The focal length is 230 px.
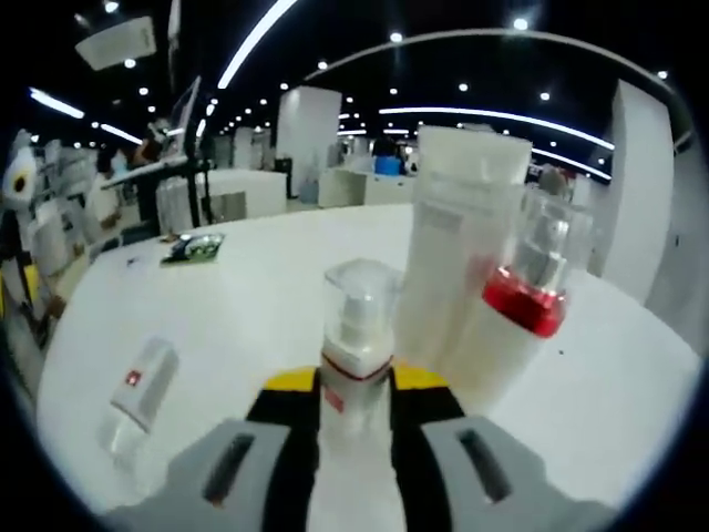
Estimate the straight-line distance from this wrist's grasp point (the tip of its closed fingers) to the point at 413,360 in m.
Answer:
0.03

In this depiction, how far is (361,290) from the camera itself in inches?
3.22

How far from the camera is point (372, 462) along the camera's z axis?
0.354ft

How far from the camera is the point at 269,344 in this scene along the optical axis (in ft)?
0.66

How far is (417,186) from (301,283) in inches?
9.10

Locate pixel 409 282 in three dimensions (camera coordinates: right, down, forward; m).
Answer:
(0.030, 0.010, 0.124)

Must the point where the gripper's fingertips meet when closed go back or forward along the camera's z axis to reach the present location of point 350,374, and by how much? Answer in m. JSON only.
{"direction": "back", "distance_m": 0.037}

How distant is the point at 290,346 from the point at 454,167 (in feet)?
0.64

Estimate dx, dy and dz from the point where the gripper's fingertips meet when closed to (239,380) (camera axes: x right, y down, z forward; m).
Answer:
(-0.105, 0.040, 0.028)

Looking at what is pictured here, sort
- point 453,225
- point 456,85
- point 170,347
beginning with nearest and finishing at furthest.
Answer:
point 453,225 → point 170,347 → point 456,85

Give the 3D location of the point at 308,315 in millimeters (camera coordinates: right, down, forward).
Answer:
(-51, 56, 247)

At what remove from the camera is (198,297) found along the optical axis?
24.7cm

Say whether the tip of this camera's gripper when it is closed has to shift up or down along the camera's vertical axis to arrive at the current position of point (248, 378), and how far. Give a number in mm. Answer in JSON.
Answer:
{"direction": "down", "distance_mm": 39}

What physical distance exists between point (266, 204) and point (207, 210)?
584 millimetres

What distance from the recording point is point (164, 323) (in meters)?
0.19

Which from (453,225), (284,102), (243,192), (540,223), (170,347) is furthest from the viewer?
(284,102)

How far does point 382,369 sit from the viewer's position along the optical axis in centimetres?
9.5

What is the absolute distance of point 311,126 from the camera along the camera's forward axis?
13.104 ft

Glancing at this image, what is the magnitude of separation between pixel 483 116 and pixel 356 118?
3.10m

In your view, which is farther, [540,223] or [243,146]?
[243,146]

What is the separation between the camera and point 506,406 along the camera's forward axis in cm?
14.0

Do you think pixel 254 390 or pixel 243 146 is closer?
pixel 254 390

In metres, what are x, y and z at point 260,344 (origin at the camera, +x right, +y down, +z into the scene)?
(-0.089, 0.076, 0.199)

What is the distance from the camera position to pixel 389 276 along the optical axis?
8.9 cm

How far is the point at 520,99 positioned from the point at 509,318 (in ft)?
16.05

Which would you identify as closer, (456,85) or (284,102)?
(456,85)
